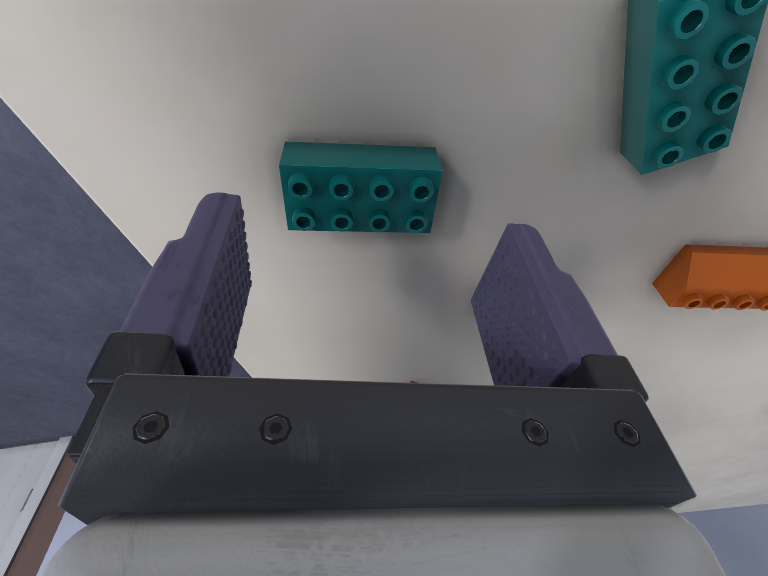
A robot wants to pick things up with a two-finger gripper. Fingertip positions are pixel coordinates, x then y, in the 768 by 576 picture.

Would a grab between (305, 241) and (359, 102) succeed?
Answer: Yes

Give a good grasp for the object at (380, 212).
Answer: [[264, 134], [443, 219]]

